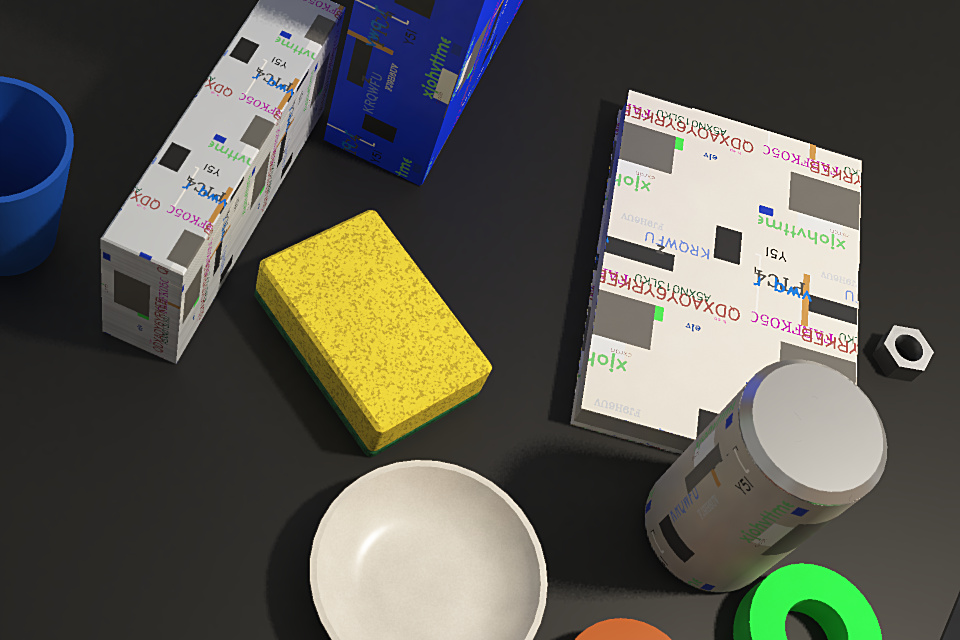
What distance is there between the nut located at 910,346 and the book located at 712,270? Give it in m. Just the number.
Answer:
0.123
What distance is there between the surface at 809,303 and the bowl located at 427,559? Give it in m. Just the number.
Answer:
0.256
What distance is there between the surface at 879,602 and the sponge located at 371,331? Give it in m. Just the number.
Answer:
0.283
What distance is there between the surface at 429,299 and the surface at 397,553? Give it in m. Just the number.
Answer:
0.123
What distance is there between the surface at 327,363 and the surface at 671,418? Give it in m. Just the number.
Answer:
0.172
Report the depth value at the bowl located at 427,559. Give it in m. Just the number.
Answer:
0.592
